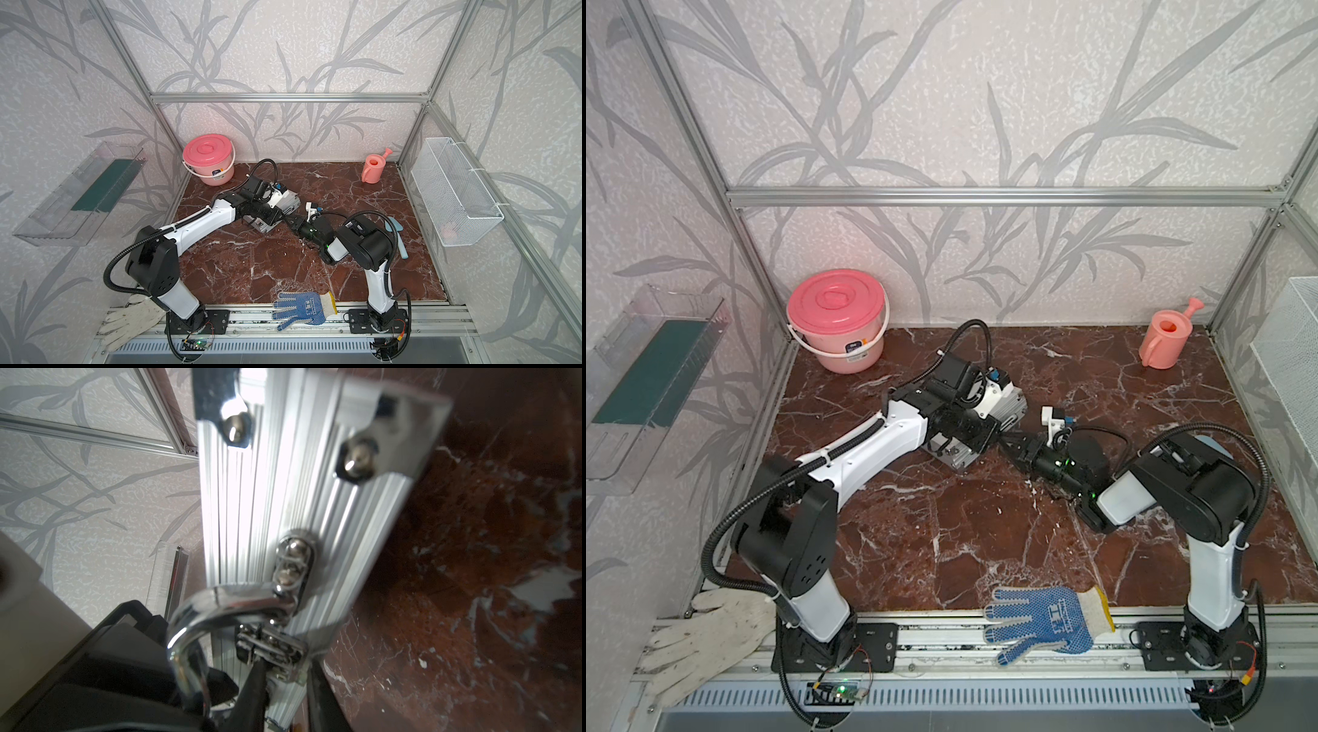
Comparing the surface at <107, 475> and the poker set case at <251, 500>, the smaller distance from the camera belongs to the poker set case at <251, 500>.
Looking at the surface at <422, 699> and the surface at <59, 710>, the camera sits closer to the surface at <59, 710>.
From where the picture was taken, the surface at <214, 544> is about 73 mm away.
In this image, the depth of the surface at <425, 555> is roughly 143 mm.
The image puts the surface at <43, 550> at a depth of 599 mm.
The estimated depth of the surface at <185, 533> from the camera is 672 mm.
